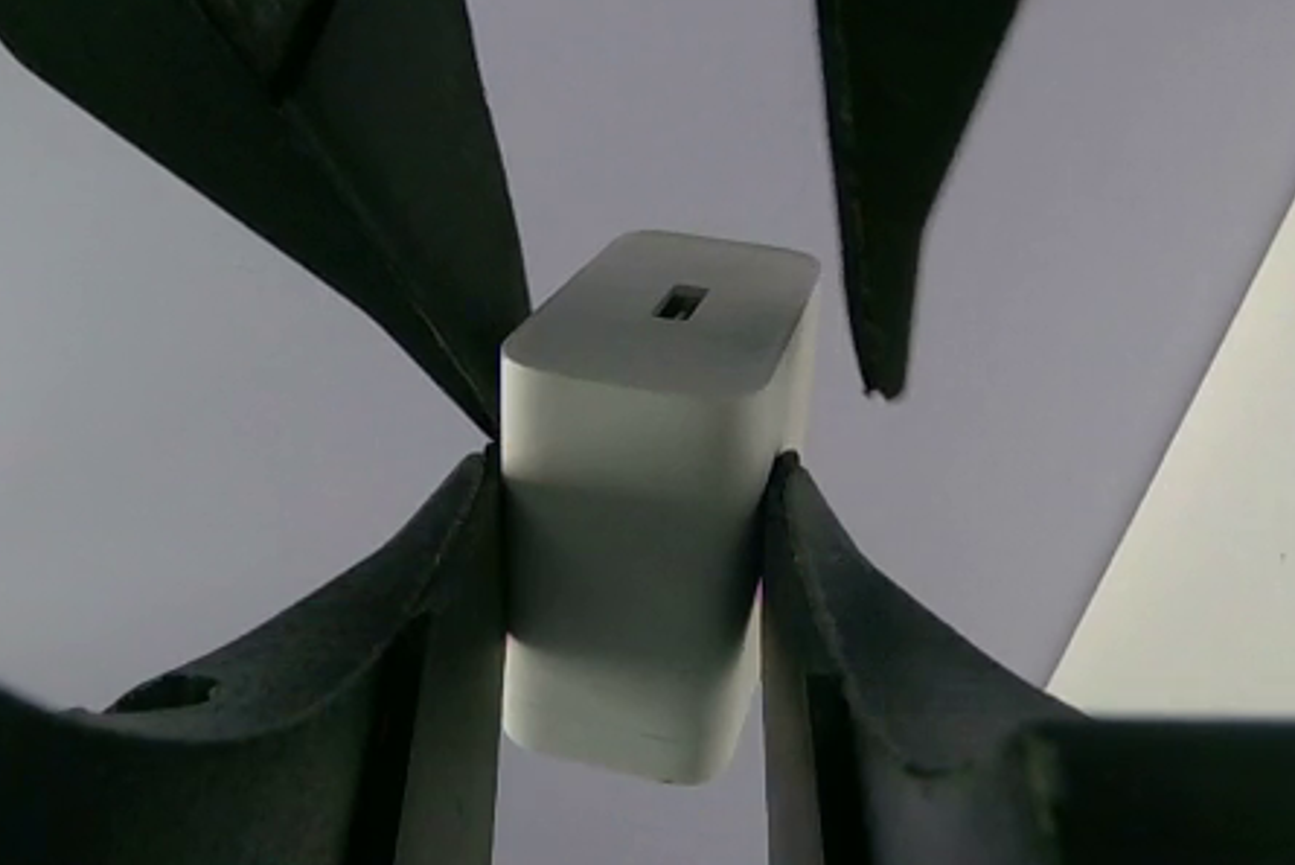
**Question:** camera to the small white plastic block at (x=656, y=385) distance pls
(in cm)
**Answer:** 12.3 centimeters

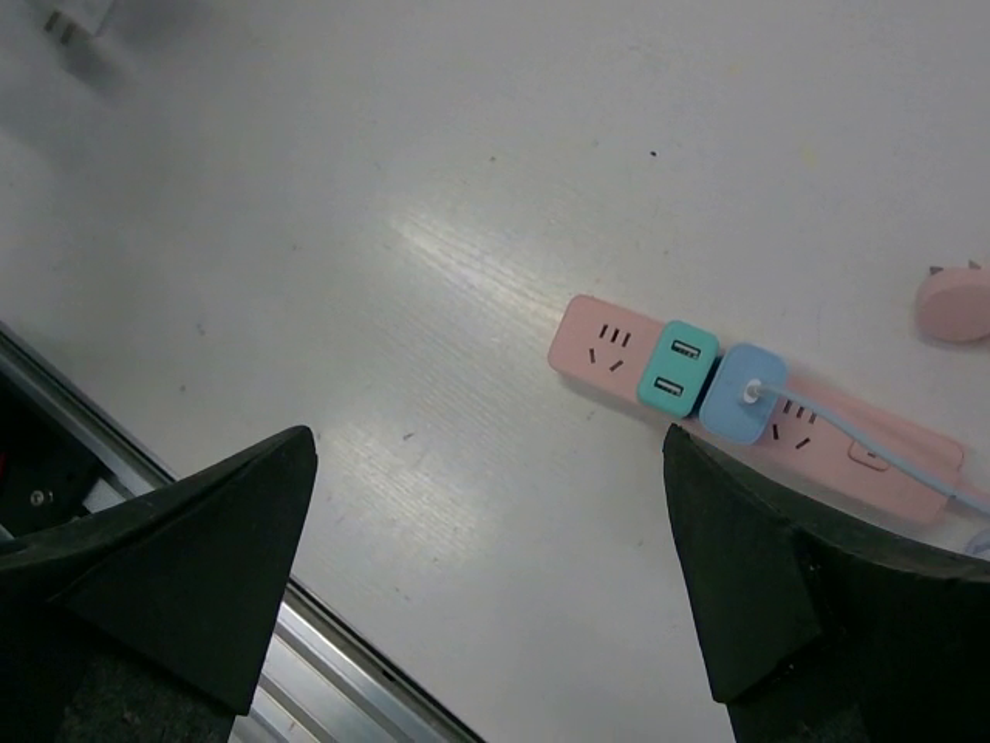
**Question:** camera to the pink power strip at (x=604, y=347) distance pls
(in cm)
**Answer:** 32.2 centimeters

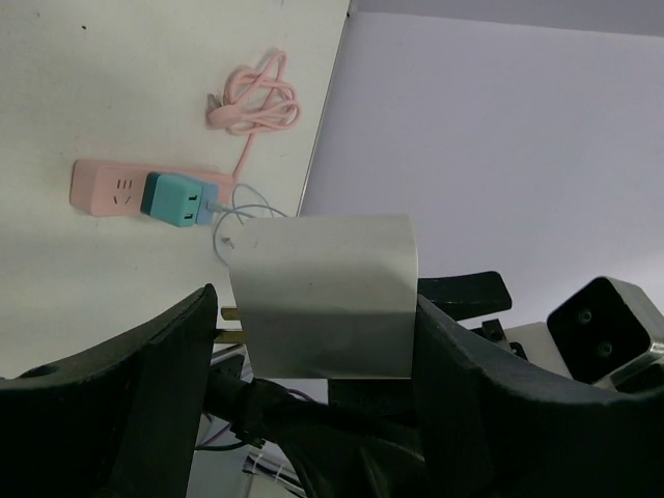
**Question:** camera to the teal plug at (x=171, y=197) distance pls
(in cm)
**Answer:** 36.4 centimeters

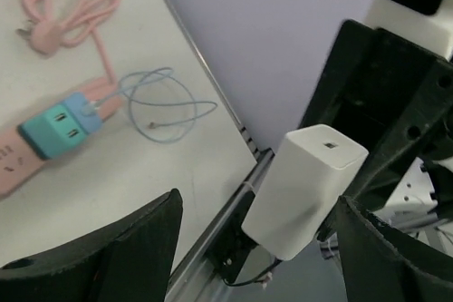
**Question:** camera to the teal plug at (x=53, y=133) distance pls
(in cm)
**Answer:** 32.5 centimeters

